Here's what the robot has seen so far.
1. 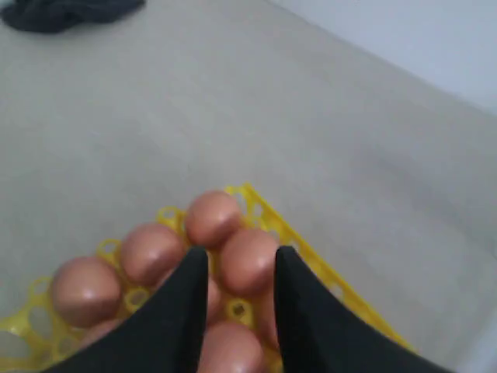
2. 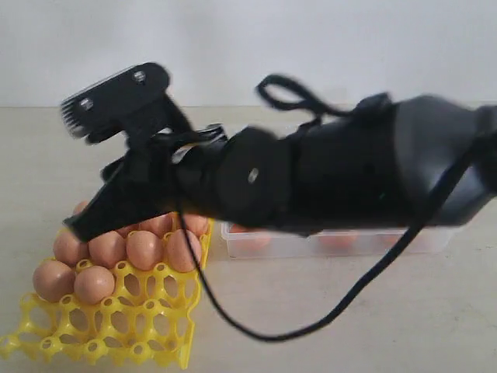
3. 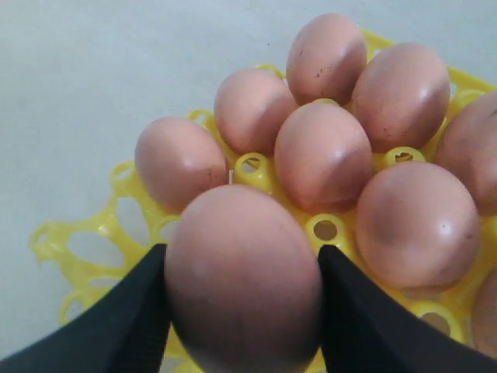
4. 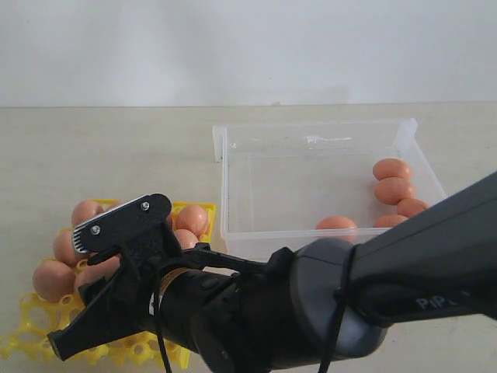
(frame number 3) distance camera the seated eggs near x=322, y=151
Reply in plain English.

Close to 0.151 m.

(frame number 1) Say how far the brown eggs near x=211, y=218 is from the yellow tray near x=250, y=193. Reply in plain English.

Around 0.101 m.

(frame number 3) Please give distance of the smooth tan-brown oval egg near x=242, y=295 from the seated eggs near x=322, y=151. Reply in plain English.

It's about 0.077 m.

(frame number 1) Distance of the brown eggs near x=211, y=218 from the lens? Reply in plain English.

0.272 m or so.

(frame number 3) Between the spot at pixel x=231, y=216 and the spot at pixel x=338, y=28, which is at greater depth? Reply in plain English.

I'd go with the spot at pixel x=338, y=28.

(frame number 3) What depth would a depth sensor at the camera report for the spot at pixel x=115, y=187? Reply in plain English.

The camera is 0.198 m from the spot at pixel x=115, y=187.

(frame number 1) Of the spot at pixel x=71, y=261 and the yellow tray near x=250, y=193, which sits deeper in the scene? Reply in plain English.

I think the yellow tray near x=250, y=193.

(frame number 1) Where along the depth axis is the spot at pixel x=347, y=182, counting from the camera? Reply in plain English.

0.399 m, roughly.

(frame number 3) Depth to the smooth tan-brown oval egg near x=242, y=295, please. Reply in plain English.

Roughly 0.090 m.

